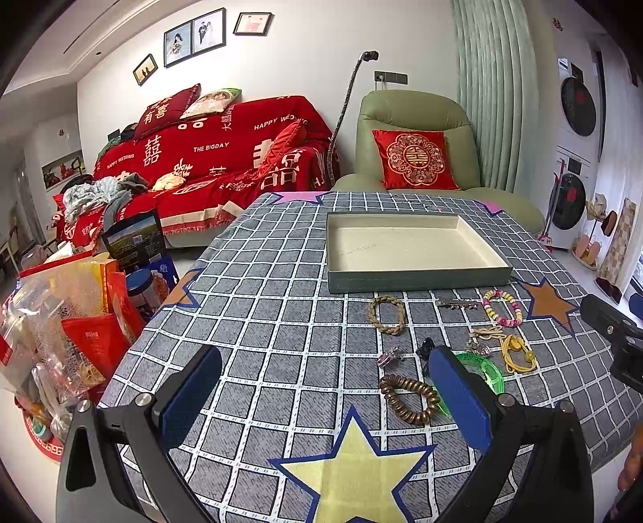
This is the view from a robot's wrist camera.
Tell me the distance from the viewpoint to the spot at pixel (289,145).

1140 mm

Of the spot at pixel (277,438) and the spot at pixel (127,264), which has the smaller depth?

the spot at pixel (277,438)

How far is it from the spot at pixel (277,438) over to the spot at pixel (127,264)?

639 mm

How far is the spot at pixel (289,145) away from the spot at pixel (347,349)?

1175 mm

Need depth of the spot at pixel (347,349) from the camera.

254 mm

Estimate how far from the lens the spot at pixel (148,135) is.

1488 mm

